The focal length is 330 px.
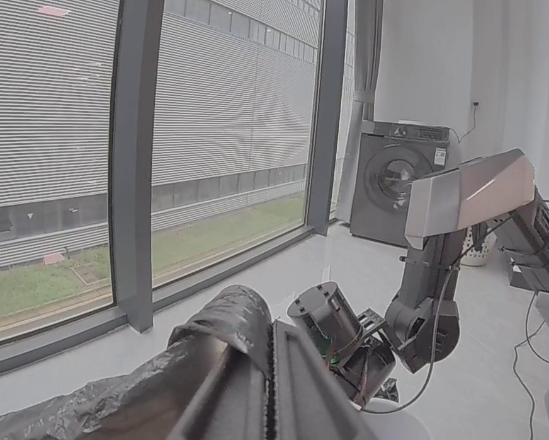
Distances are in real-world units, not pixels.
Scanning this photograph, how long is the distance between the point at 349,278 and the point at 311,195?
2.374 feet

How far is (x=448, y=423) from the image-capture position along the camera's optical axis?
0.847 m

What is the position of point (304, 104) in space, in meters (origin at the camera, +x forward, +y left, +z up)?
(1.937, -0.191, 0.712)

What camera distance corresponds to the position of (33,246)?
89.5 centimetres

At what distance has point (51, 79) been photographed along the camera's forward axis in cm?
77.3

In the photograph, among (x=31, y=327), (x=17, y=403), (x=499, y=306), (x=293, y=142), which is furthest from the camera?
(x=293, y=142)

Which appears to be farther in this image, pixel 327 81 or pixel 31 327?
pixel 327 81

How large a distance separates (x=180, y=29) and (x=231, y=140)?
56.5 cm

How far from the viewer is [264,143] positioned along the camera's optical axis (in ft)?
5.598

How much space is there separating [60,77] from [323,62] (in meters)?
1.638

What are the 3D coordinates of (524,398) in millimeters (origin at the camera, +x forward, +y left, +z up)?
(895, -824, -636)

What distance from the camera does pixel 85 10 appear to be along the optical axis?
779 mm

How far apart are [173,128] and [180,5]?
489 millimetres

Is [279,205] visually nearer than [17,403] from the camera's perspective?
No

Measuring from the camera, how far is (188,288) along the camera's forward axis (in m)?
1.419

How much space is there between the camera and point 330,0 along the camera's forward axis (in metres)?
1.818

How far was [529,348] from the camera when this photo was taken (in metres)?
1.143

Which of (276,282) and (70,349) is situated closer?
(70,349)

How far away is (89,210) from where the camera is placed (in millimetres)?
1022

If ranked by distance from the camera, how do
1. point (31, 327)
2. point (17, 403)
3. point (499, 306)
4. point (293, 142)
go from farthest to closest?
1. point (293, 142)
2. point (499, 306)
3. point (31, 327)
4. point (17, 403)

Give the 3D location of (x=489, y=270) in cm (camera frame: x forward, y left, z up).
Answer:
(186.6, -134.3, -36.0)

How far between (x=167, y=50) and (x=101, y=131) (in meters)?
0.403

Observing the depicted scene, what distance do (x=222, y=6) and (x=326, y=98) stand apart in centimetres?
100.3
